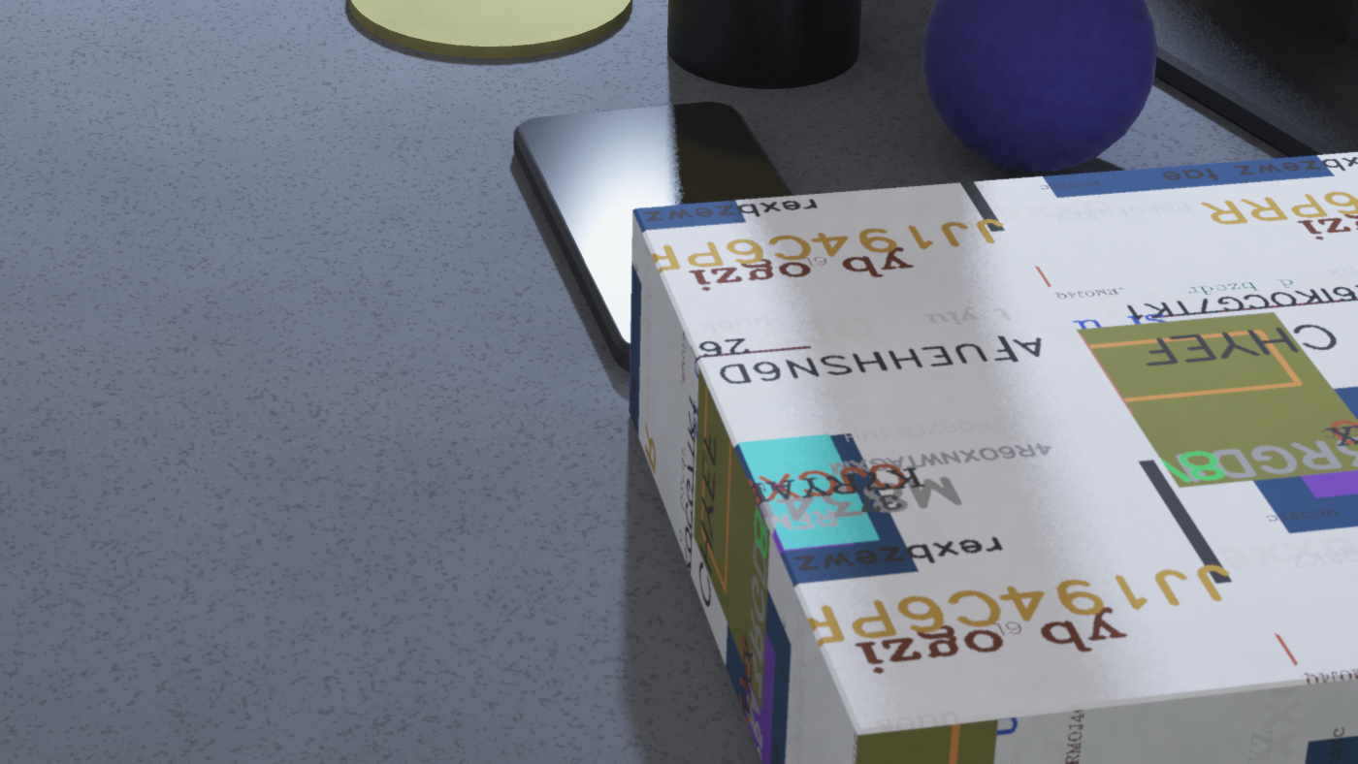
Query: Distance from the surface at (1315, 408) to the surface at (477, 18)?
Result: 37.9 centimetres.
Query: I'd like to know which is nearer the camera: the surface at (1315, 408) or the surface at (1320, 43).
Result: The surface at (1315, 408).
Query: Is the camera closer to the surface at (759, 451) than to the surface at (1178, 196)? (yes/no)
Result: Yes.
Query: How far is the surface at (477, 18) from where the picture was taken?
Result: 95.0 centimetres.
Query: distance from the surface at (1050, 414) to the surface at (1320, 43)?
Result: 33.1 centimetres.
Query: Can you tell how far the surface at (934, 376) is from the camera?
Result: 65.9 centimetres.
